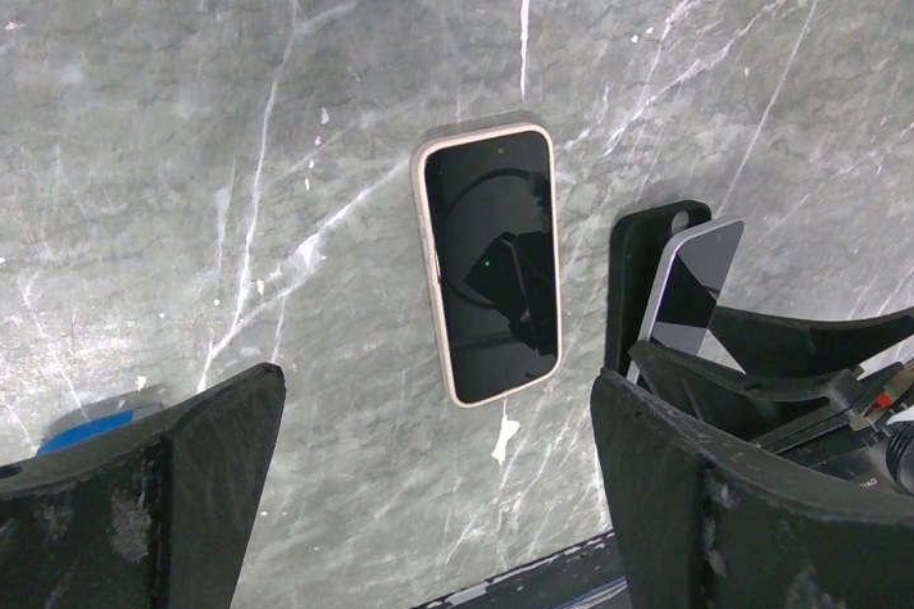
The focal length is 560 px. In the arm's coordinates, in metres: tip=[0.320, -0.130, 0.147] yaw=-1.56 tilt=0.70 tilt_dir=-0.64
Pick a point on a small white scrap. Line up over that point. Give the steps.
Small white scrap: pixel (504, 440)
Where the gripper would land: (316, 259)
Gap right in the picture ≈ 0.113 m
Gap up in the picture ≈ -0.135 m
Picture right, in the arm's axes = (cos(yaw), sin(yaw)) = (cos(-1.56), sin(-1.56)) = (0.011, -1.000)
Picture up, in the arm's axes = (-sin(yaw), cos(yaw)) = (1.000, 0.011)
Move = gap right × picture right + gap up × picture up = 0.113 × (0.011, -1.000) + (-0.135) × (1.000, 0.011) = (-0.134, -0.114) m
Target = tip + move = (0.320, -0.130) + (-0.134, -0.114) = (0.186, -0.244) m
Length of the move = √((-0.134)² + (-0.114)²) = 0.176 m
Lined up before the move (within 0.02 m)? 0.176 ≥ 0.02, so no
